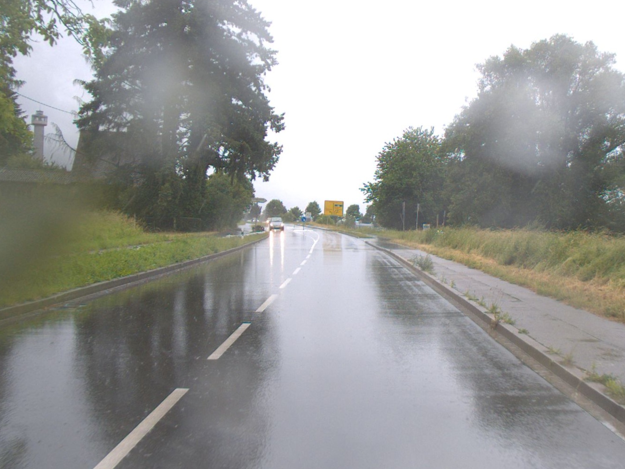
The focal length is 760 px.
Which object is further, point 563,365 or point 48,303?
point 48,303

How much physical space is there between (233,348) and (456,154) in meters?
66.9

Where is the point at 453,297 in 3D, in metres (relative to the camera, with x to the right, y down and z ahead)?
(2.89, 1.24, 15.45)

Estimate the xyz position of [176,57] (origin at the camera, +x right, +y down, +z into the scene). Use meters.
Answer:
(-10.72, -13.38, 60.96)

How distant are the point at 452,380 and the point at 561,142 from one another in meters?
65.6

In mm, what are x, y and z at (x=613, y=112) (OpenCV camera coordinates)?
(26750, -10312, 65545)

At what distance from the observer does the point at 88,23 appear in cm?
1244

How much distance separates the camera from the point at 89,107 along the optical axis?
59341 millimetres

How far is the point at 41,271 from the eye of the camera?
50.7ft

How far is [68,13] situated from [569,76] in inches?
2351

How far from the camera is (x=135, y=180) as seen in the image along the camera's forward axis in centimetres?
5956

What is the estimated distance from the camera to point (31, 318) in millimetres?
12809

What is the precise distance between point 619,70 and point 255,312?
205ft

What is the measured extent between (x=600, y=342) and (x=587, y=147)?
65.2m

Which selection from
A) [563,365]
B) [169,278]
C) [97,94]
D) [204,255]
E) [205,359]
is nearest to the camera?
[563,365]

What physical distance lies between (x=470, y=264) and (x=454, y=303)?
10.2 meters

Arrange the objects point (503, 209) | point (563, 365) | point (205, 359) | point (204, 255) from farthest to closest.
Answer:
point (503, 209), point (204, 255), point (205, 359), point (563, 365)

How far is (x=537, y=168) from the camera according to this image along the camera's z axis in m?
67.0

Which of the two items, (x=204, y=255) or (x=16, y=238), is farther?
(x=204, y=255)

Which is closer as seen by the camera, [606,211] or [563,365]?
[563,365]

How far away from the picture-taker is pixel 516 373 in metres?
7.84

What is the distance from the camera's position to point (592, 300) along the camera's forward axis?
1341cm

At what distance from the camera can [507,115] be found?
71.6 metres
